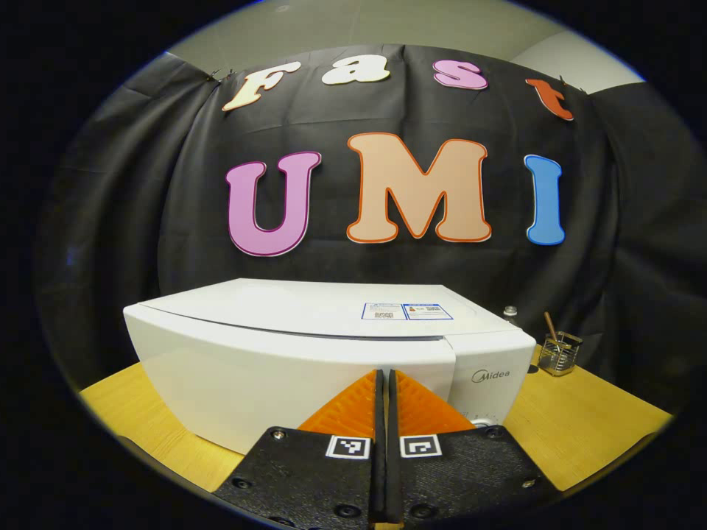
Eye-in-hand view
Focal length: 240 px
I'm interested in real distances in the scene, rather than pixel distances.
d(pixel x=294, y=144, pixel x=481, y=296) - 66cm.
distance from camera to pixel x=481, y=296 - 52cm.
pixel x=245, y=152/pixel x=373, y=369 farther from lens - Pixel x=245, y=152.
less depth (pixel x=533, y=410 vs pixel x=536, y=202) - Pixel x=533, y=410.
